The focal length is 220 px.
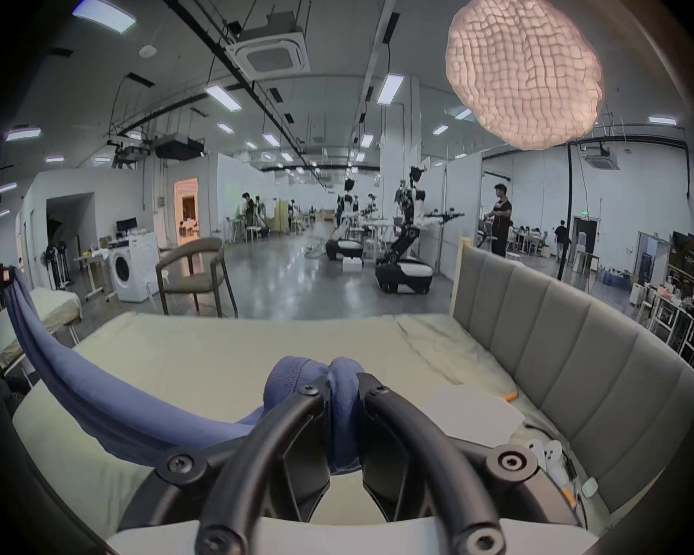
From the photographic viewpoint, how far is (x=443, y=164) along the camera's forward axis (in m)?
2.907

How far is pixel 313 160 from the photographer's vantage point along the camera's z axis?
7439mm

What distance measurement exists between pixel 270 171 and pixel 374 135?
3.867 m

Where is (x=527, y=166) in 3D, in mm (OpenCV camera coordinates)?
(6511, -4107, 5410)

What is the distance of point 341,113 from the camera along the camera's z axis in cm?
616.8

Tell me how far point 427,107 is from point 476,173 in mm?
5245

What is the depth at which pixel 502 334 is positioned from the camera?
62.6cm

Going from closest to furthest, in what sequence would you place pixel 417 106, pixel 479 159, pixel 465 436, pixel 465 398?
pixel 465 436 < pixel 465 398 < pixel 479 159 < pixel 417 106

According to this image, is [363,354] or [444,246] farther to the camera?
[444,246]

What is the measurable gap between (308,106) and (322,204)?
11.758ft

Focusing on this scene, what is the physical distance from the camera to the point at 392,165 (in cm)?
542.1

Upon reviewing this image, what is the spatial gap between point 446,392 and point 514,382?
0.323 metres

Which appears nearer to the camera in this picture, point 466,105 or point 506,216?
point 466,105

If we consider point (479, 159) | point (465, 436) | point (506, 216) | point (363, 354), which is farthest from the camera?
point (506, 216)

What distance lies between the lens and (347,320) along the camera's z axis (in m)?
0.997

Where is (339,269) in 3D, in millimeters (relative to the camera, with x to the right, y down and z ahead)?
(-129, -135, 3647)

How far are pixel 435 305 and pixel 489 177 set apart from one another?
298.03 inches

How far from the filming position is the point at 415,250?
14.218ft

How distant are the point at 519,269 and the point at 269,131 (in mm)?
8338

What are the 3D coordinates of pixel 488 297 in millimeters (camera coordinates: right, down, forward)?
(543, 73, 722)

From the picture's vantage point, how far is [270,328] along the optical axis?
2.982 ft

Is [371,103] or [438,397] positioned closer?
[438,397]

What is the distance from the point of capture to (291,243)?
591.9cm
